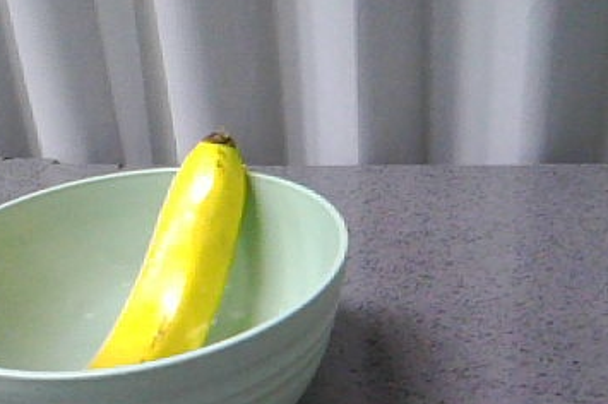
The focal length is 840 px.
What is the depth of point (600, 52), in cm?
63.8
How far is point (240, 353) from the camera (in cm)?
30.0
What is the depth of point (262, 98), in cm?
72.3
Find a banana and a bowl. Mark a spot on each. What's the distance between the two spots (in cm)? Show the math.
Banana: pixel (173, 300), depth ≈ 40.2 cm
Bowl: pixel (9, 303), depth ≈ 43.0 cm
Difference in the image plane ≈ 8.7 cm
Depth difference = 43.0 − 40.2 = 2.8 cm
Straight-line distance = √(difference in the image plane² + depth difference²) = √(8.7² + 2.8²) = 9.1 cm
